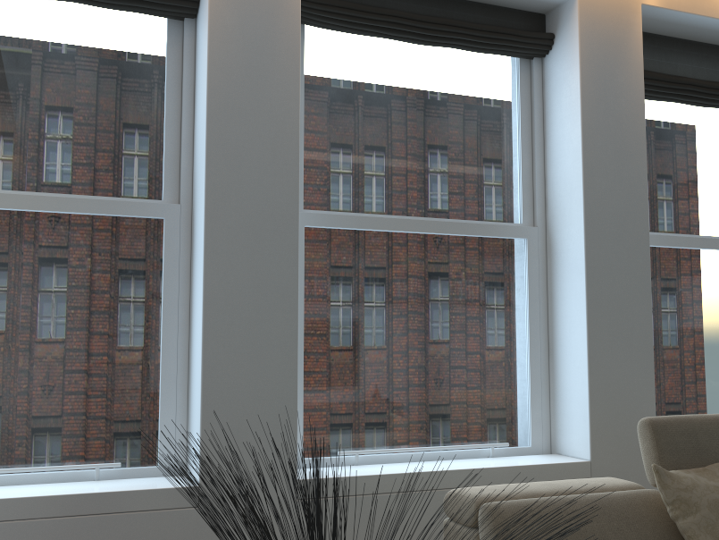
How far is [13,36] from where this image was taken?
133 inches

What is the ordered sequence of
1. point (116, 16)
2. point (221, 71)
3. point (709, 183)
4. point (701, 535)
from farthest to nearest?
point (709, 183)
point (116, 16)
point (221, 71)
point (701, 535)

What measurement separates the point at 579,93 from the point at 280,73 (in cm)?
154

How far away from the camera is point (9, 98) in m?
3.35

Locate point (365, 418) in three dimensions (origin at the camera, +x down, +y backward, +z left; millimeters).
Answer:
(700, -3728, -30)

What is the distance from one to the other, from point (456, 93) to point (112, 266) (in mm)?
1935

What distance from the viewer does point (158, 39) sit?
3591 millimetres

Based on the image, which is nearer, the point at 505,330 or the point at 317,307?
the point at 317,307

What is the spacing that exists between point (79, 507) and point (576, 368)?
2.33 meters

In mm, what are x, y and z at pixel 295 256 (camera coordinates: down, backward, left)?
(-58, -3333, 270)

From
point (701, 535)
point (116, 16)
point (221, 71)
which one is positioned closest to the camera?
point (701, 535)

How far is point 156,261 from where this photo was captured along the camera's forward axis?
346cm

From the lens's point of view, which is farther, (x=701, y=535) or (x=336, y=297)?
(x=336, y=297)

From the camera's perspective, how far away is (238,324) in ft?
10.6

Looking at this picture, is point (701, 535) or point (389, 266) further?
point (389, 266)

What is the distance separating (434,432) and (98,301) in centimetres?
168

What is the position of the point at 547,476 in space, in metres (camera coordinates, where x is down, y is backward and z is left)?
(0.96, -3.66, -0.87)

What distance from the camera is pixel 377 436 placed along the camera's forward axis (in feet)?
12.3

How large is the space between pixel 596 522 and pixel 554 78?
2371mm

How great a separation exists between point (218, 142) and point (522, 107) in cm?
178

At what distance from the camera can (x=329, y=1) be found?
3.72 m

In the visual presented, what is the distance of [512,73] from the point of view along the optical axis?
13.9ft

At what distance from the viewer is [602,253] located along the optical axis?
12.7 feet
